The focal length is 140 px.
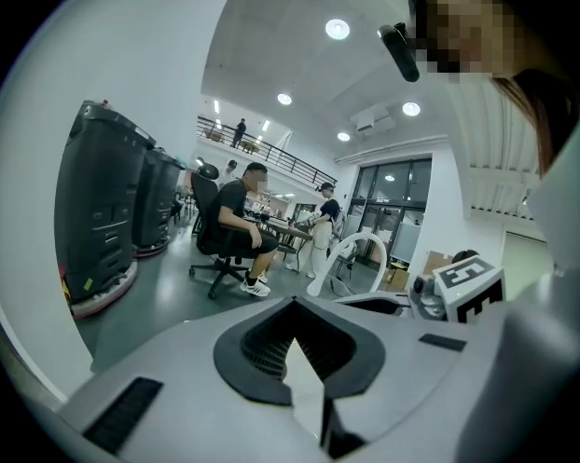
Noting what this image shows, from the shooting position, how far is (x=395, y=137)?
3.73m

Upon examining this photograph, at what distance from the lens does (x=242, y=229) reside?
1017mm

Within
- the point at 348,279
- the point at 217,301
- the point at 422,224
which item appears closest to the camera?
the point at 217,301

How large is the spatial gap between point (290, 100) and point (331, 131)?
2.15 metres

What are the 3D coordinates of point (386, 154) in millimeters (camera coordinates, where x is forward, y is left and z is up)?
(4311, -3671, 2941)

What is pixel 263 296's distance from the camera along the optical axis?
4.253 ft

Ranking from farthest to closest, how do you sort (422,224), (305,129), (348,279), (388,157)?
1. (305,129)
2. (388,157)
3. (422,224)
4. (348,279)

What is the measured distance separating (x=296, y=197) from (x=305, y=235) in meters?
4.59

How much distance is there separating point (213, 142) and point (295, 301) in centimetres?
603.8

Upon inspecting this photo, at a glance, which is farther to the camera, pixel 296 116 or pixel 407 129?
pixel 296 116

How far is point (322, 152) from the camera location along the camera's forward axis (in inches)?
231.97

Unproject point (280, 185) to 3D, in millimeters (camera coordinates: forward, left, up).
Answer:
(5710, 412, 1916)

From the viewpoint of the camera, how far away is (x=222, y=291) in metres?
1.14

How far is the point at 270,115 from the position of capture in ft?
14.95

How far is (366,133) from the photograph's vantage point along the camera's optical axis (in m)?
4.33

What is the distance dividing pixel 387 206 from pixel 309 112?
4587mm

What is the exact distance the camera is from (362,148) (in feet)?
16.28

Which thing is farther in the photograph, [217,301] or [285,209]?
[285,209]

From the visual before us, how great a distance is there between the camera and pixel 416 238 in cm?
344.7

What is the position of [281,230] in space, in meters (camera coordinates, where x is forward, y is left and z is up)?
(1.818, 0.115, 0.012)

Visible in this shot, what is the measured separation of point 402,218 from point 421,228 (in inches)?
28.48

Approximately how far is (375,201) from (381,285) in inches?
131.69
